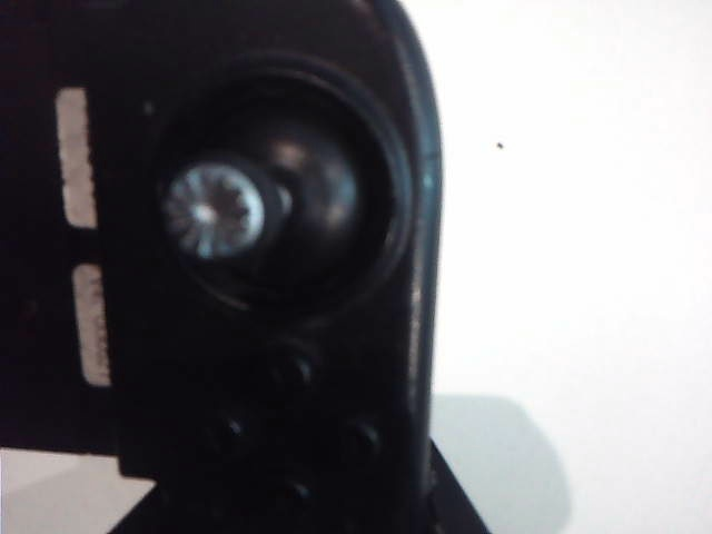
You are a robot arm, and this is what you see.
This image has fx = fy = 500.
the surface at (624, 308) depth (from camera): 103 millimeters
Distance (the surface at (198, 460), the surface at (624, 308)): 85 millimeters
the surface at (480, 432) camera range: 114 millimeters
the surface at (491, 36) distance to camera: 92 millimeters
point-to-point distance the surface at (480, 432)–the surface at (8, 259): 96 millimeters
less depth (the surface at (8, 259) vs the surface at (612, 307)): the surface at (8, 259)
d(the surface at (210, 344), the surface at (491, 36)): 72 millimeters
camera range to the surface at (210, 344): 71 millimeters
